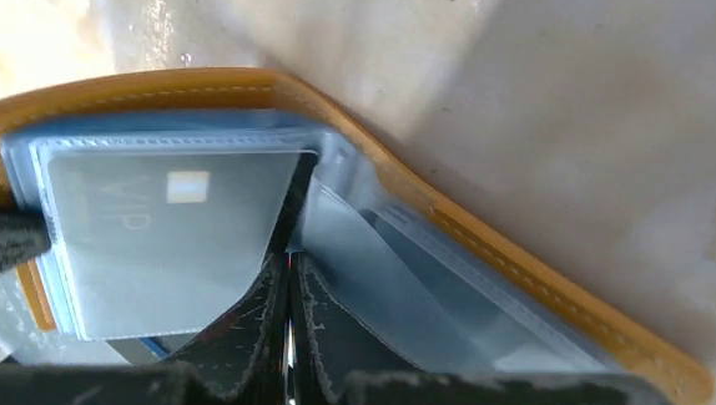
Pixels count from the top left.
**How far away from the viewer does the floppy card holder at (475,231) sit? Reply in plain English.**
The floppy card holder at (475,231) appears at a camera distance of 10.8 cm.

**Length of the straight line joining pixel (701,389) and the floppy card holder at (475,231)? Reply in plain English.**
The Euclidean distance from pixel (701,389) to the floppy card holder at (475,231) measures 4.9 cm.

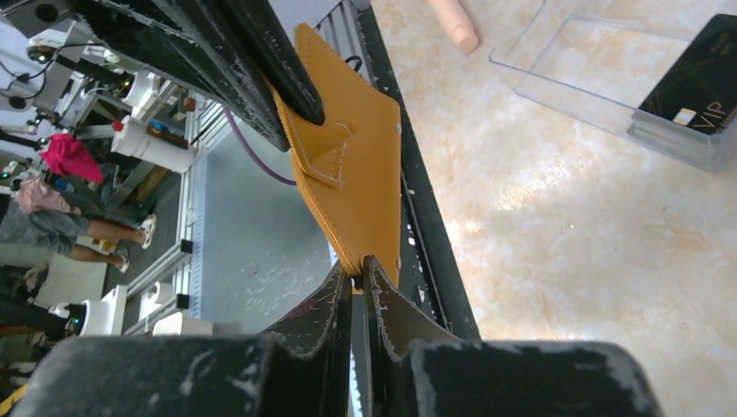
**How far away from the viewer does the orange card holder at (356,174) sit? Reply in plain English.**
The orange card holder at (356,174) appears at a camera distance of 13.9 cm.

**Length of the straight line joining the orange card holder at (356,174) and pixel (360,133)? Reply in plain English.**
The Euclidean distance from the orange card holder at (356,174) to pixel (360,133) measures 1.8 cm.

